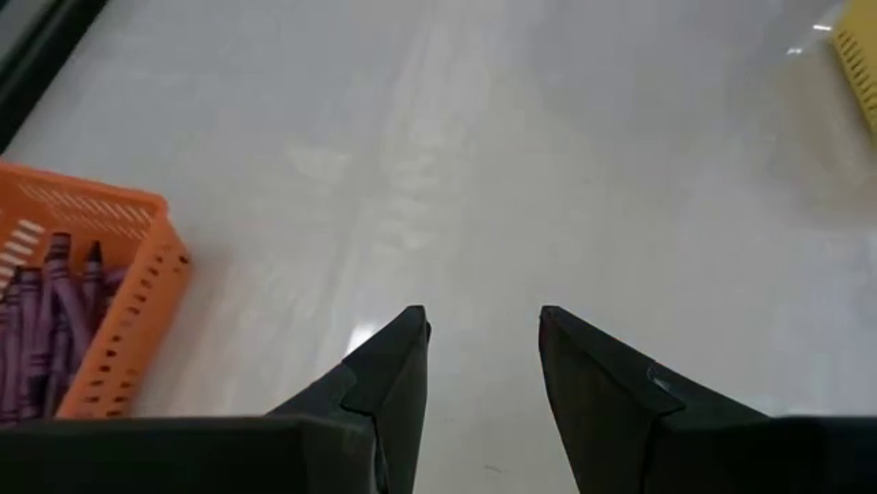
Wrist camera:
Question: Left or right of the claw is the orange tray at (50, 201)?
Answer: left

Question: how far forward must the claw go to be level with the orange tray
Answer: 0.131 m

